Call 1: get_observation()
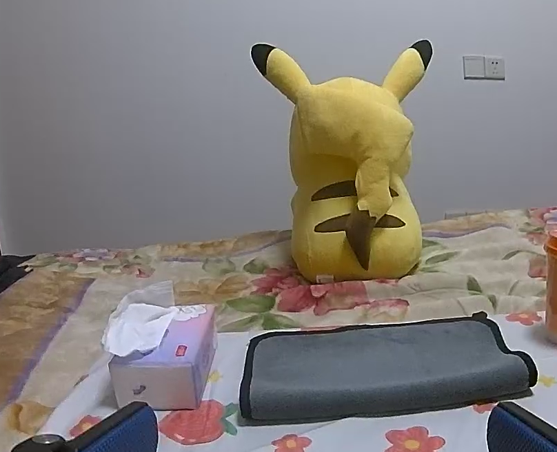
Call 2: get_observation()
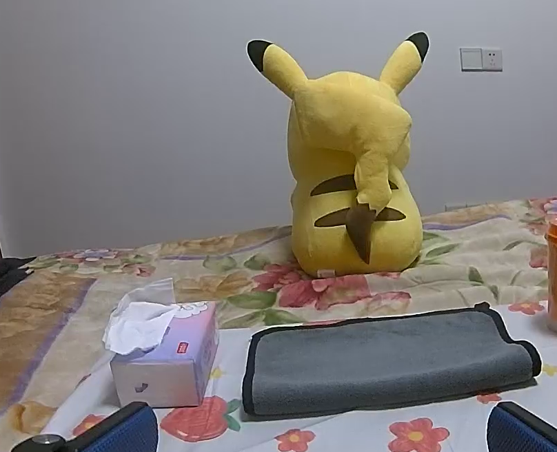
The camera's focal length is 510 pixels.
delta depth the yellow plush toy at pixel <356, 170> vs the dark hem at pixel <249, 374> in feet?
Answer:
1.0 feet.
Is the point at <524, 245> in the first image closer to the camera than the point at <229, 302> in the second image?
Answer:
No.
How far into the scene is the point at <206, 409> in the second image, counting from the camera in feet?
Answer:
1.6 feet.
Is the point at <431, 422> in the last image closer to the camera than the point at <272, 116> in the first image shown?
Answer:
Yes.
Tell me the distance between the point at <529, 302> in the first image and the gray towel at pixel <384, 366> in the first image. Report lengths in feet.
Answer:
1.1 feet.
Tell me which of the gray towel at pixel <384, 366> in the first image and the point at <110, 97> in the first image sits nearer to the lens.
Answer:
The gray towel at pixel <384, 366> in the first image.
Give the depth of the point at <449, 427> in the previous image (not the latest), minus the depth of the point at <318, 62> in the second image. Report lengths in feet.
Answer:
-4.5 feet.
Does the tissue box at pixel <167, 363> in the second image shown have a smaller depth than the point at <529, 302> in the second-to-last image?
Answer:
Yes.
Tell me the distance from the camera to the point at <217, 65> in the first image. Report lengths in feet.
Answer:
5.9 feet.
